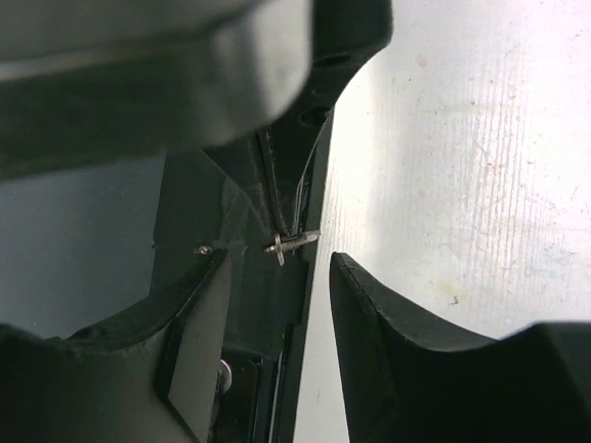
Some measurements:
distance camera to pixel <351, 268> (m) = 0.126
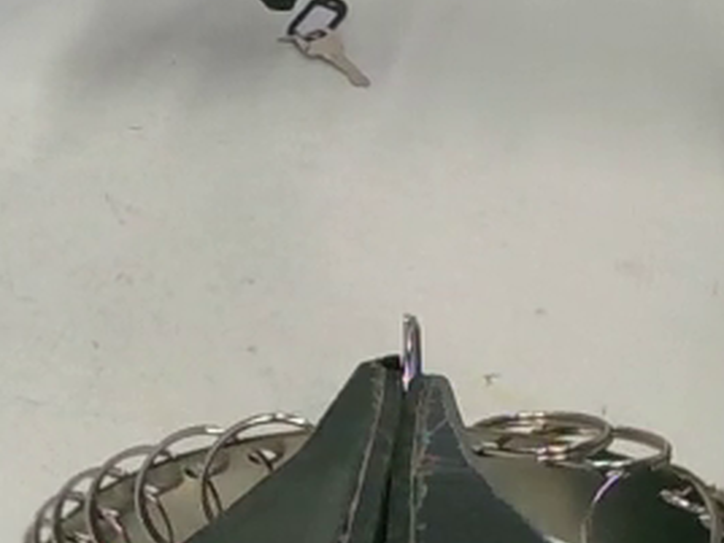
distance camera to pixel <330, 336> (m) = 0.462
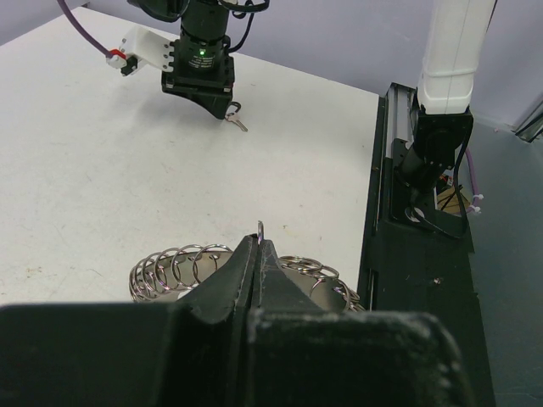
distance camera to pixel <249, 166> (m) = 0.508
